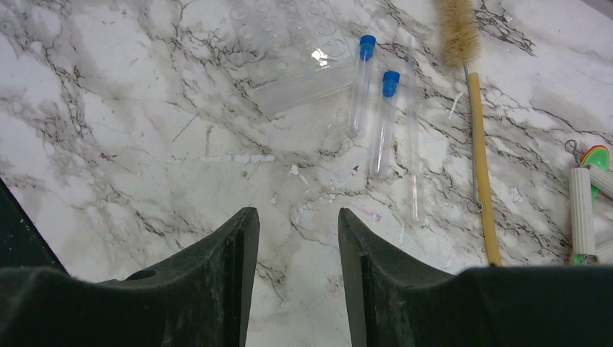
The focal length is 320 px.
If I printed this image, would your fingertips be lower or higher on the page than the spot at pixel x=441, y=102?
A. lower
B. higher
A
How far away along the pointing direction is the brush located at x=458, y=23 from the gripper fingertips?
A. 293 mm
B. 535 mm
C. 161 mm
C
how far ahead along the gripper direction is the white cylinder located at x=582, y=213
25 mm
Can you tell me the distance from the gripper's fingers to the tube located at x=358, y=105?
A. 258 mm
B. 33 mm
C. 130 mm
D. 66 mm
C
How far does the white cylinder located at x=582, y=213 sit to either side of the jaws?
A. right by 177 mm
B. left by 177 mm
A
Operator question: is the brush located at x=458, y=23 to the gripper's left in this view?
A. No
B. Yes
A
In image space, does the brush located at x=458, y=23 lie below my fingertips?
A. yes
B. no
B
